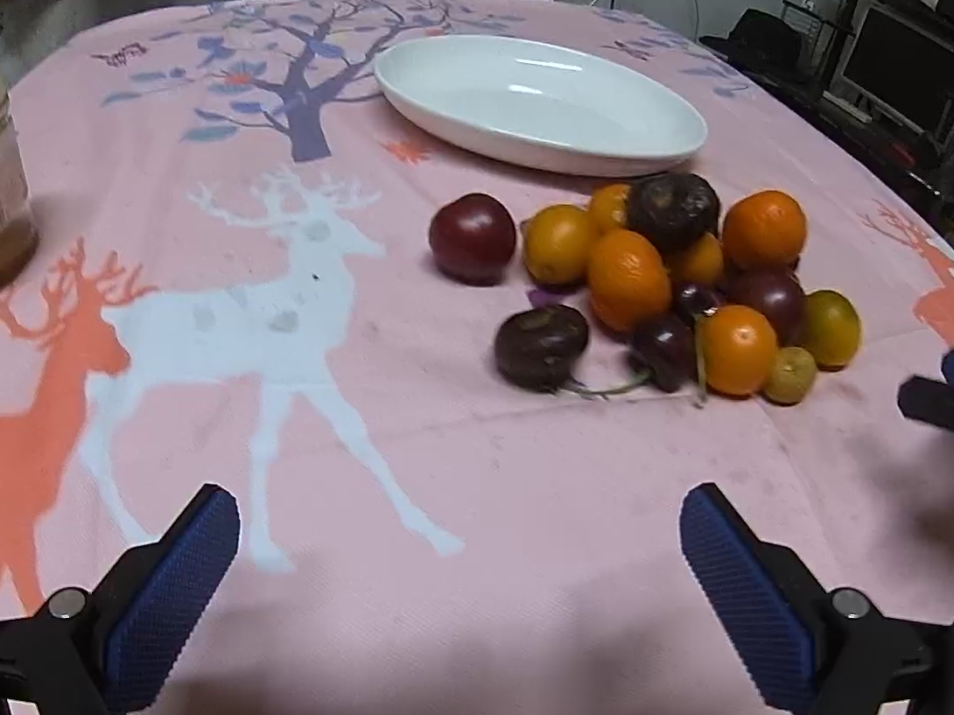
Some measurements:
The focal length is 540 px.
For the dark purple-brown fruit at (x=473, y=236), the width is 39 millimetres.
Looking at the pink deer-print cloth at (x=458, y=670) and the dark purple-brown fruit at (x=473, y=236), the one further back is the dark purple-brown fruit.
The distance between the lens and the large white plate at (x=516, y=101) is 401 millimetres.
